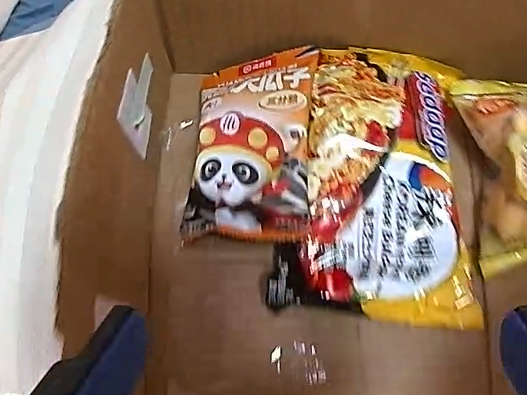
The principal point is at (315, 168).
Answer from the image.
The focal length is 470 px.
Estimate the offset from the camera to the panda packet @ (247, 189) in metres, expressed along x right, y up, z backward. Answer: [-0.039, -0.009, -0.247]
